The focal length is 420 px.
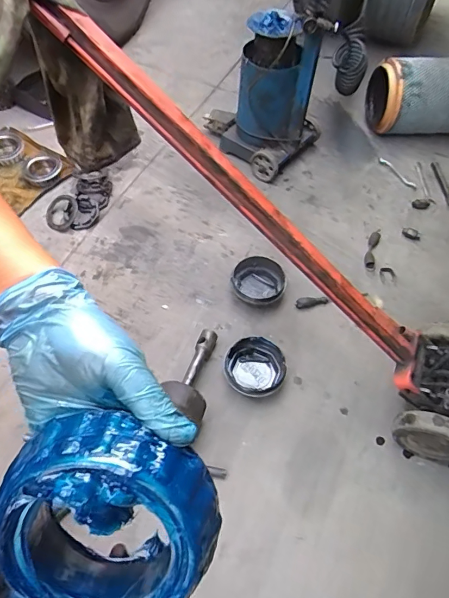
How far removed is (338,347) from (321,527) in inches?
18.11

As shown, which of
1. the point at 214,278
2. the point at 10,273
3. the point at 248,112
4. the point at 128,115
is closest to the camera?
the point at 10,273

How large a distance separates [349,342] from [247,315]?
30.1cm

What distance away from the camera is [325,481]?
1.01 metres

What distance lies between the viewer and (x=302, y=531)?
3.135 feet

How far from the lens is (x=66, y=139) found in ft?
2.88

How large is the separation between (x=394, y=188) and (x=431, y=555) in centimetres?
120.8

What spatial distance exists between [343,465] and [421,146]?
1327 millimetres

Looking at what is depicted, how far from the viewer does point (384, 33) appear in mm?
1990

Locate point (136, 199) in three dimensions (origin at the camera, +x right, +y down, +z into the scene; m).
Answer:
(-0.311, -0.353, 1.496)

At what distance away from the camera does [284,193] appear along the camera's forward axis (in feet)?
5.09

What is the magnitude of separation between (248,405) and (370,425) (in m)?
0.32

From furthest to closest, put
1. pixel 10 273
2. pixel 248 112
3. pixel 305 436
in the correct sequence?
pixel 248 112, pixel 305 436, pixel 10 273

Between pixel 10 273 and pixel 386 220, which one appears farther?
pixel 386 220

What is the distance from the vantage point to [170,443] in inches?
10.01

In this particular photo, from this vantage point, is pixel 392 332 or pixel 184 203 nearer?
pixel 392 332

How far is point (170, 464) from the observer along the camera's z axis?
247mm

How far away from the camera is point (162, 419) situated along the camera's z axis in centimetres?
25.2

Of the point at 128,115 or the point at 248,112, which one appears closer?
the point at 128,115

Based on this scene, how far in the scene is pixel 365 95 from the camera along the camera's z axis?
1.73 meters

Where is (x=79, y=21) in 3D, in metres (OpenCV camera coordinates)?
(-0.224, -0.430, 0.654)

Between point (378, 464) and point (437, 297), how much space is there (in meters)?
0.53

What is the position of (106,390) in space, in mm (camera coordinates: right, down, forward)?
(-73, 56, 260)
